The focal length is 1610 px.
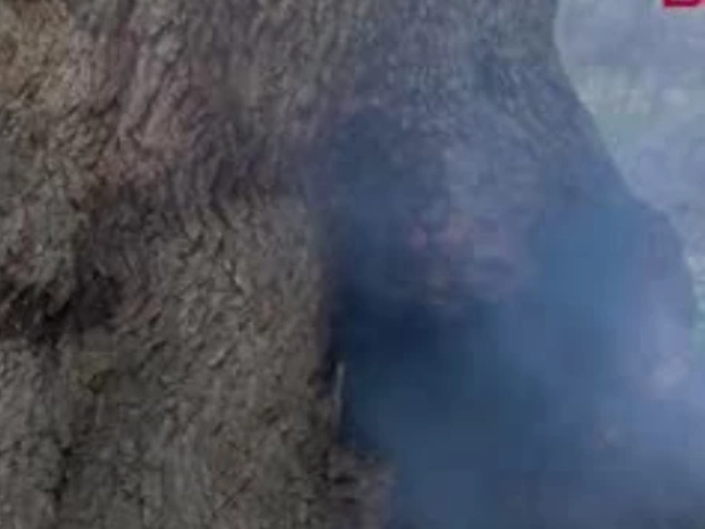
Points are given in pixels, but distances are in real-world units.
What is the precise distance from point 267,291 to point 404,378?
1.23 metres

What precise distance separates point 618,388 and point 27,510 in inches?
101

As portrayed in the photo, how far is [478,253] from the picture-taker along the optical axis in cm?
535

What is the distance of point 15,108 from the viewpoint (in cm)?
433

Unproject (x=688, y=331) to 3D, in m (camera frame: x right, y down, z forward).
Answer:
(1.25, 0.25, 6.31)

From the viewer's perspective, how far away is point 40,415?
14.4ft

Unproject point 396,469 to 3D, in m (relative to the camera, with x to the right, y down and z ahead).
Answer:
(0.15, 0.70, 5.55)

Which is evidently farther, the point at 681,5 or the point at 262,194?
the point at 681,5

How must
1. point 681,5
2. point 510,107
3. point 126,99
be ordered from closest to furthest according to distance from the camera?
point 126,99
point 510,107
point 681,5

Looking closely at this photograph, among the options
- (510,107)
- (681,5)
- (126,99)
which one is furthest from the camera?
(681,5)

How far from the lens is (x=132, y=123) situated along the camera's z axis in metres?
4.34

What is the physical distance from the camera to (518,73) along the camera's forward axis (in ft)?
18.2

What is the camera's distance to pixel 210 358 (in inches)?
177

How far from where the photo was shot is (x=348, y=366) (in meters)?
5.50

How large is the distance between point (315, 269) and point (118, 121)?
2.66 ft

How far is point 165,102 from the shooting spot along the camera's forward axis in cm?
436

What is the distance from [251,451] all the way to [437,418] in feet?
4.56

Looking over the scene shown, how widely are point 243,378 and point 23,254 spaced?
0.72 m

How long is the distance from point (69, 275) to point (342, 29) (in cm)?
108

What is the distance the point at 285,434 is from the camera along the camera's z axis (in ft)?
15.2

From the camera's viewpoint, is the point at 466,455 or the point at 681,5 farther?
the point at 681,5

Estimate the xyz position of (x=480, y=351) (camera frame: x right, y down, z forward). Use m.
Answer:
(0.44, 0.31, 5.75)
